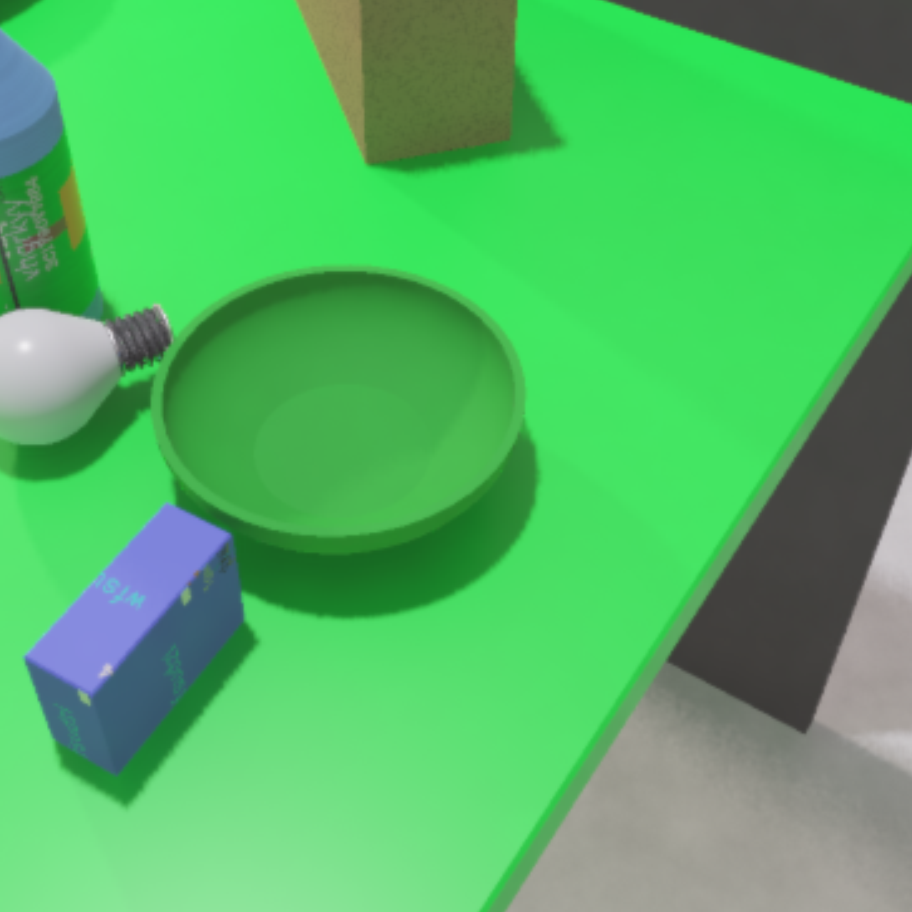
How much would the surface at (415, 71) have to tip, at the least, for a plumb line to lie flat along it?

about 0 deg

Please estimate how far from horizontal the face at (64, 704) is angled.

about 90 deg

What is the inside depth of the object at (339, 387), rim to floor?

about 4 cm

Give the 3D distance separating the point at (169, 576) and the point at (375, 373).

about 17 cm

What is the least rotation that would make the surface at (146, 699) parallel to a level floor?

about 90 deg

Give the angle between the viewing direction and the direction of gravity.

about 41 deg

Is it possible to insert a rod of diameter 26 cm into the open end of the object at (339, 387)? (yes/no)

no

